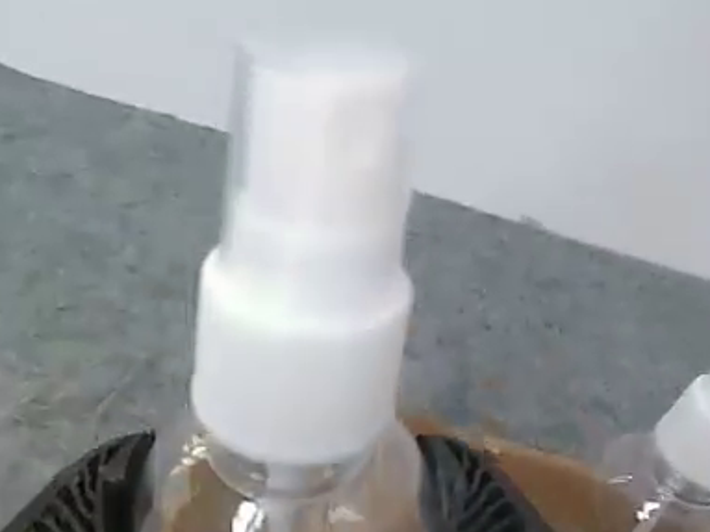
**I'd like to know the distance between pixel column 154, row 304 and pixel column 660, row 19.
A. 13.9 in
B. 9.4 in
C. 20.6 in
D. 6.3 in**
B. 9.4 in

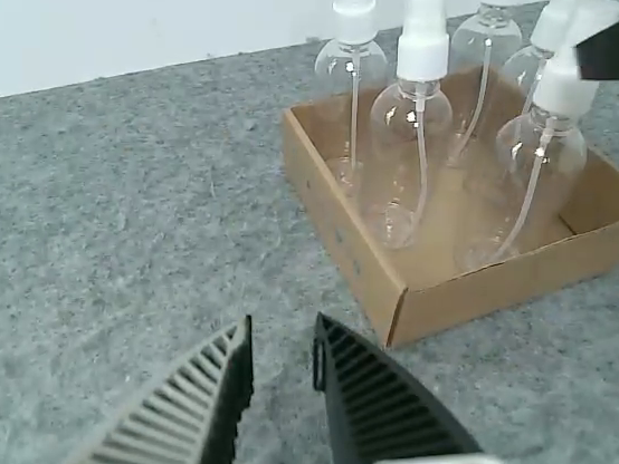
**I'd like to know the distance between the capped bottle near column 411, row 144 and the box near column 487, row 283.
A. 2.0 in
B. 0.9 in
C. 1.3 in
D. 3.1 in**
D. 3.1 in

